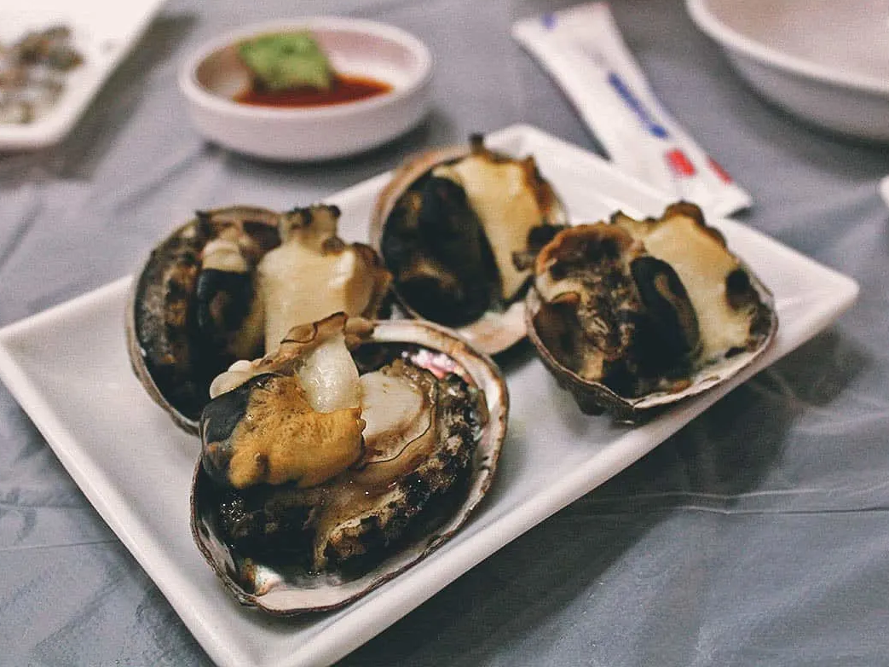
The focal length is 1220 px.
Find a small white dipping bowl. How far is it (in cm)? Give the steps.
Pixel: (318, 122)
Opposite edges: (188, 103), (430, 78)
Apparent size = √((430 - 188)² + (103 - 78)²) = 243 px
Physical size ≈ 8.1 cm
Distance from the camera = focal length × physical size / apparent size = 1220 × 8.1 / 243 = 40.7 cm
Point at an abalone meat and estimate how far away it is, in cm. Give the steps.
Pixel: (342, 457)
Opposite edges: (207, 559), (483, 356)
Apparent size = √((483 - 207)² + (559 - 356)²) = 343 px
Physical size ≈ 7.5 cm
Distance from the camera = focal length × physical size / apparent size = 1220 × 7.5 / 343 = 26.7 cm
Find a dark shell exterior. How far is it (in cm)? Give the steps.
Pixel: (337, 586)
Opposite edges: (239, 601), (499, 371)
Apparent size = √((499 - 239)² + (601 - 371)²) = 347 px
Physical size ≈ 7.6 cm
Distance from the camera = focal length × physical size / apparent size = 1220 × 7.6 / 347 = 26.7 cm
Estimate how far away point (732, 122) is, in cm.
43.3
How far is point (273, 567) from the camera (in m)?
0.264
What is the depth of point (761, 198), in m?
0.393
